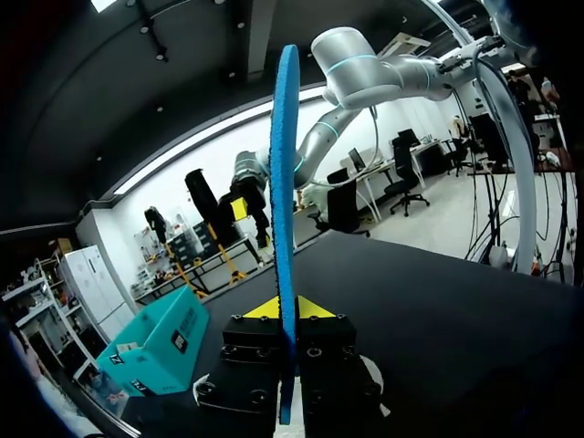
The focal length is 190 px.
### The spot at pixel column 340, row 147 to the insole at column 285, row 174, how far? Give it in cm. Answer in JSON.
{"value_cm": 370.4}

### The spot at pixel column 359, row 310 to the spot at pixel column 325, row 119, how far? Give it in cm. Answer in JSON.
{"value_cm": 60.5}

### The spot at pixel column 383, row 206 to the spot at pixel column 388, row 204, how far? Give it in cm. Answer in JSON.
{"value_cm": 10.2}

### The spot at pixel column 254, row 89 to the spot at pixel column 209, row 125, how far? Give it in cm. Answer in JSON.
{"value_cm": 99.6}

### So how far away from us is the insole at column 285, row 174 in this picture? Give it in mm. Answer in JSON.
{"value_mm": 71}

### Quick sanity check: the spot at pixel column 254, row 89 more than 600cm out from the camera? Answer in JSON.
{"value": false}

